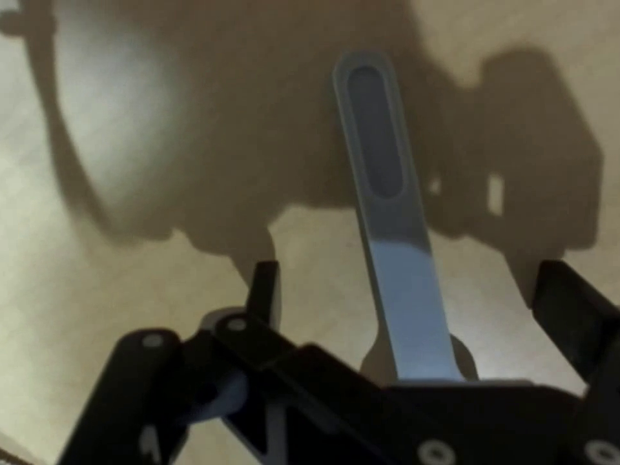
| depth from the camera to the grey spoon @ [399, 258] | 15.8cm. |
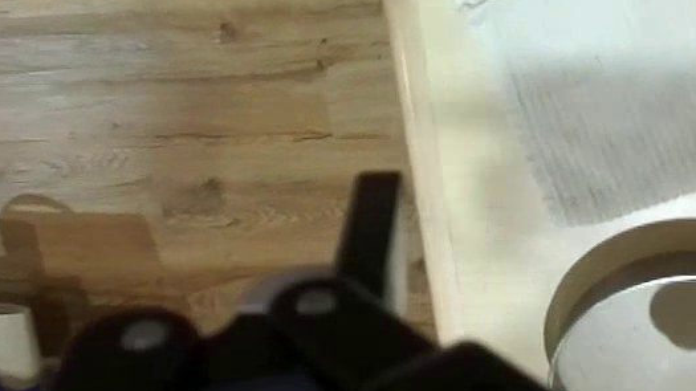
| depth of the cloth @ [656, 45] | 53.8cm. |
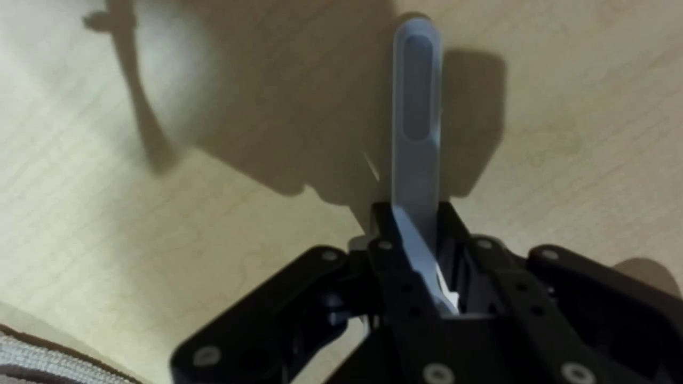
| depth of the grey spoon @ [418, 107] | 15.6cm. |
